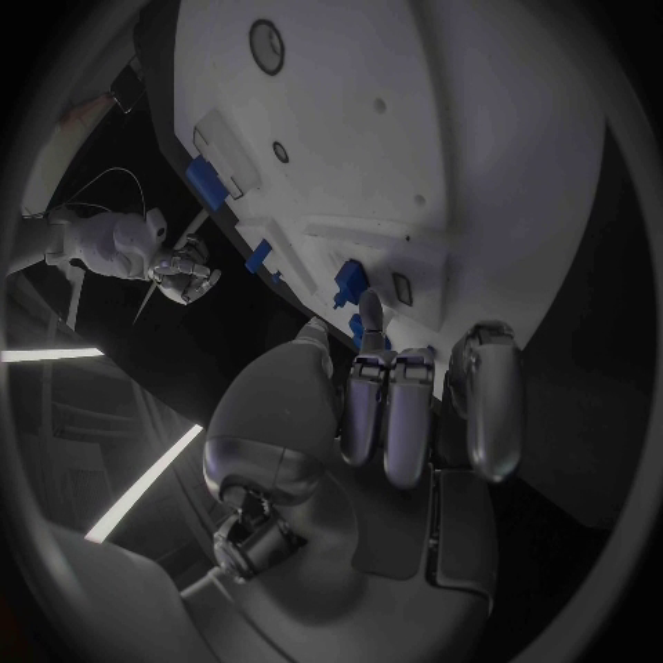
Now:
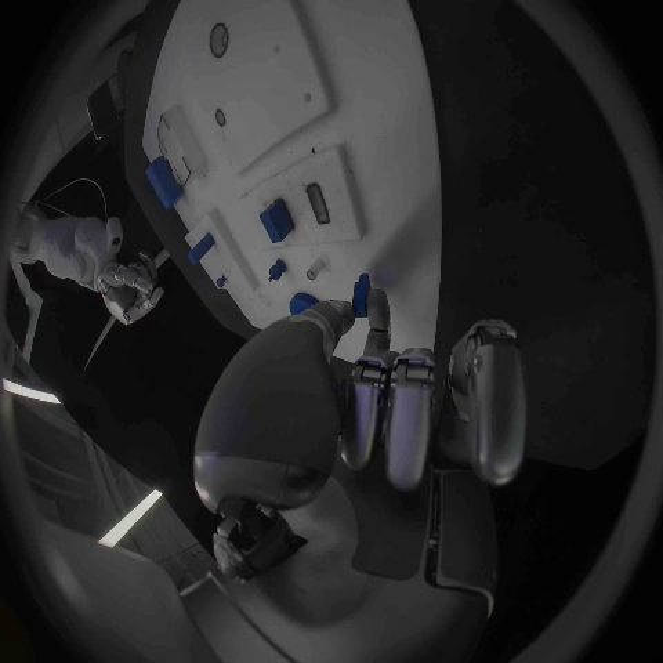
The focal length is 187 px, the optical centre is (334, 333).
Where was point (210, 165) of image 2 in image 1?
[265, 181]
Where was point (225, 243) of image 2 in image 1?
[283, 253]
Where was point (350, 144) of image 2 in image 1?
[455, 260]
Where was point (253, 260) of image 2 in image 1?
[314, 272]
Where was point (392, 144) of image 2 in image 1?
[500, 283]
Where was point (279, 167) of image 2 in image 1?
[359, 228]
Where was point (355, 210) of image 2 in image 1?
[441, 312]
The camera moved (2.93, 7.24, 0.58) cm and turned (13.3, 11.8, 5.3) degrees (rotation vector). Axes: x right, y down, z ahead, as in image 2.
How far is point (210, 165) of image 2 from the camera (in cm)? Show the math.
Same point in image 1: (265, 181)
Lens distortion: too large to triangulate
Depth ≈ 13.9 cm
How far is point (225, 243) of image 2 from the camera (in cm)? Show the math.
Same point in image 1: (283, 253)
Lens distortion: too large to triangulate
Depth ≈ 20.4 cm
